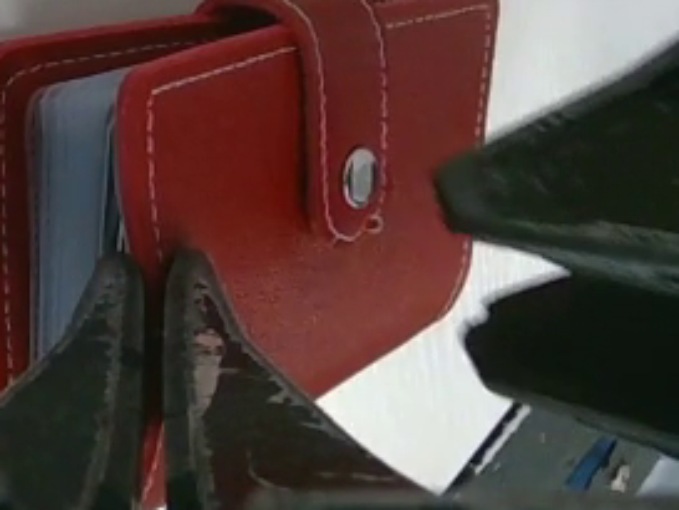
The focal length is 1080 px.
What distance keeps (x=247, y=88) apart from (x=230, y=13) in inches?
0.84

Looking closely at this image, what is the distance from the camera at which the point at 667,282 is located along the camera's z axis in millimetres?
135

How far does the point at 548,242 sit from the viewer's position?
137 millimetres

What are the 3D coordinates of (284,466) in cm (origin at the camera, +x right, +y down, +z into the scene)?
(-0.4, 1.5, 7.9)

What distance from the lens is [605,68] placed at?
1.005 ft

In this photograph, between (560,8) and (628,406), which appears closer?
(628,406)

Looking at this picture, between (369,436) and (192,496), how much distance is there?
0.20 m

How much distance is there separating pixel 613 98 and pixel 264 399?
0.07 meters

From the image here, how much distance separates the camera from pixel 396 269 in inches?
7.73

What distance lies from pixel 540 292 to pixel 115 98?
0.08 meters

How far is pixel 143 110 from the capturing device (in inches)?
5.06

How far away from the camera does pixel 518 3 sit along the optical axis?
0.26 meters

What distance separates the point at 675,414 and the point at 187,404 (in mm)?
91

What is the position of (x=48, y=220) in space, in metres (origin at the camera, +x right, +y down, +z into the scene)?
(-0.039, -0.005, 0.141)

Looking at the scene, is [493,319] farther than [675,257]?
Yes

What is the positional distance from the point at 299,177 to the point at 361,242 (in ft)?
0.08

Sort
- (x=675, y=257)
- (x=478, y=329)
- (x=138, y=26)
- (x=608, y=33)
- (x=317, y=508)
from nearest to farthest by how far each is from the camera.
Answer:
(x=317, y=508), (x=675, y=257), (x=138, y=26), (x=478, y=329), (x=608, y=33)

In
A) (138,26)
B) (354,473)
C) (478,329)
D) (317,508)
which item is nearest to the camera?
(317,508)

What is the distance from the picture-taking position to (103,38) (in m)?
0.15

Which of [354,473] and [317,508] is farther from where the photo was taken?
[354,473]

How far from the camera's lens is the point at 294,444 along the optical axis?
0.08 meters

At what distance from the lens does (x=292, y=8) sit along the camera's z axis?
0.507 ft

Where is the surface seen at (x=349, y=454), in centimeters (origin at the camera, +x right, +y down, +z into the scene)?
(0.0, 1.5, 8.3)
